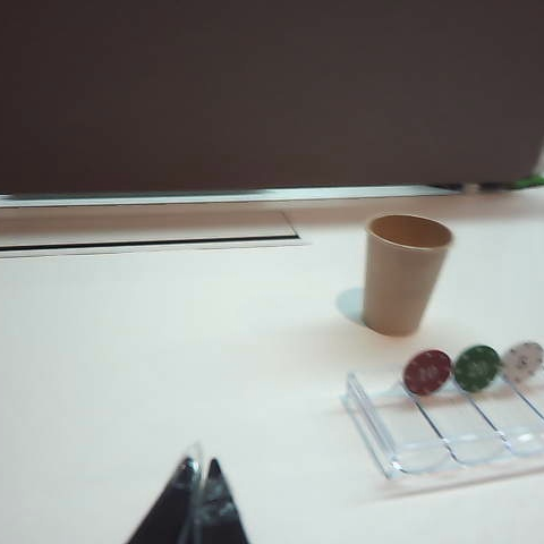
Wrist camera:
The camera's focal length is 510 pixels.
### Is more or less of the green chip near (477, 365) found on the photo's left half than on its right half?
less

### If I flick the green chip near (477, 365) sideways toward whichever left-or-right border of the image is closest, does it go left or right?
right

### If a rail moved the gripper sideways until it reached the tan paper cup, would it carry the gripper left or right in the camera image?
right

